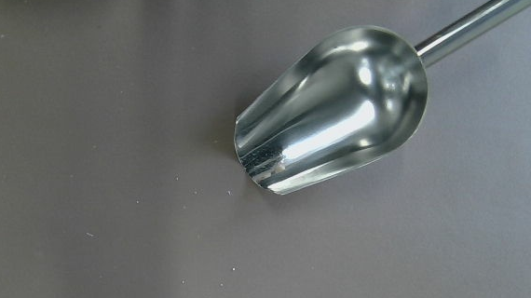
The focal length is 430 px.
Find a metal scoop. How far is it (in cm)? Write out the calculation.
Position in the image: (334, 122)
Edge pixels: (345, 29), (420, 119)
Apparent size = √((420 - 345)² + (119 - 29)²) = 117 px
Physical size ≈ 8.5 cm
Distance from the camera = focal length × physical size / apparent size = 430 × 8.5 / 117 = 31.2 cm
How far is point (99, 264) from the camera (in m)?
0.351
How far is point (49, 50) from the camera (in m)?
0.347
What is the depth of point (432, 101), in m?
0.353
